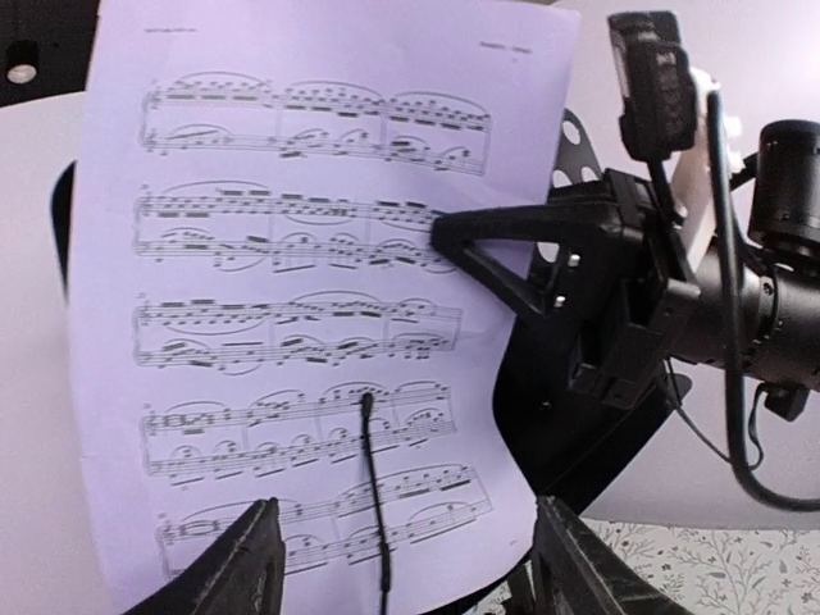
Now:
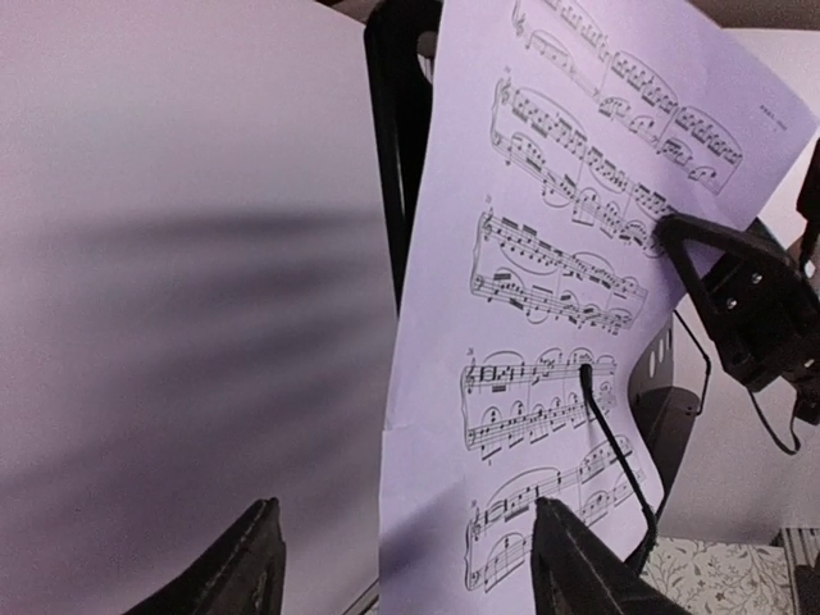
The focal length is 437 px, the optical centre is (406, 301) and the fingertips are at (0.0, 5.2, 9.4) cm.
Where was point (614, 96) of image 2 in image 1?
[298, 132]
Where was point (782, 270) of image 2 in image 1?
[601, 238]
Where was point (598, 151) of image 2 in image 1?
[294, 195]
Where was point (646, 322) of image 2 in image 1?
[480, 340]
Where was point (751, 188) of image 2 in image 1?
[522, 147]
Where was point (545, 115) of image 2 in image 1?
[201, 199]
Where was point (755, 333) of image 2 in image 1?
[601, 330]
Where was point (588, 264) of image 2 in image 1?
[324, 303]
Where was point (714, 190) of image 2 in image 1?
[476, 170]
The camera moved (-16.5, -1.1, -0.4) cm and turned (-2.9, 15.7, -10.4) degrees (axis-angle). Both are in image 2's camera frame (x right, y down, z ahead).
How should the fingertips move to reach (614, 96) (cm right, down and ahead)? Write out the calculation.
In image 1: (298, 132)
Lens distortion: too large to triangulate
Estimated depth ≈ 15.7 cm
Right of the camera ≈ 8.8 cm
Down from the camera ≈ -8.7 cm
Offset = (right, down, depth) - fingertips = (8.8, -8.7, 15.7) - (0.0, 5.2, 9.4) = (8.8, -13.9, 6.3) cm
Between the fingers? no
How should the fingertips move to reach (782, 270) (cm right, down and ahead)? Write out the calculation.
In image 1: (601, 238)
Lens distortion: too large to triangulate
Estimated depth ≈ 17.0 cm
Right of the camera ≈ 19.7 cm
Down from the camera ≈ -1.6 cm
Offset = (right, down, depth) - fingertips = (19.7, -1.6, 17.0) - (0.0, 5.2, 9.4) = (19.7, -6.8, 7.6) cm
Between the fingers? no
